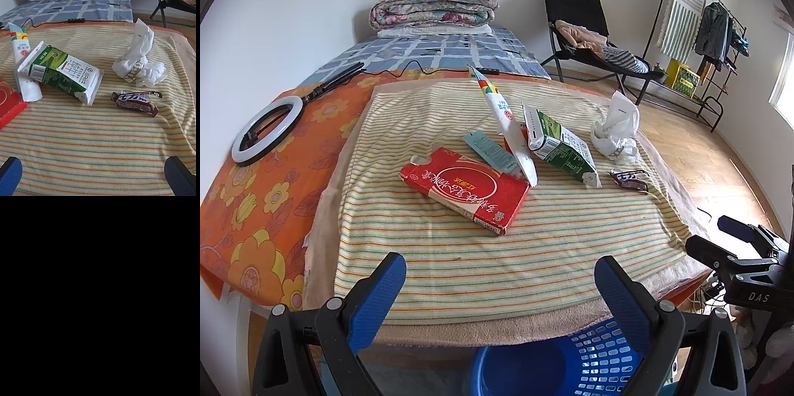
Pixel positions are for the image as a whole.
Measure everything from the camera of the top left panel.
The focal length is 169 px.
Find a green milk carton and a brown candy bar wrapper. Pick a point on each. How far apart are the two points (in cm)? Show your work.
Green milk carton: at (61, 71), depth ≈ 27.3 cm
Brown candy bar wrapper: at (135, 102), depth ≈ 26.4 cm
Offset in the image plane ≈ 13.1 cm
Depth offset = 27.3 - 26.4 = 0.9 cm
Total distance = sqrt(offset in the image plane^2 + depth offset^2) = sqrt(13.1^2 + 0.9^2) = 13.1 cm
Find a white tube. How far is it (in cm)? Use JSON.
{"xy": [22, 49], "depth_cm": 29.9}
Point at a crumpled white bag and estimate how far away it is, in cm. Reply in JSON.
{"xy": [138, 63], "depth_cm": 29.8}
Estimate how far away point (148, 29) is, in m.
0.263
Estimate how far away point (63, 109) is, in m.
0.288
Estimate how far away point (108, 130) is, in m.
0.252
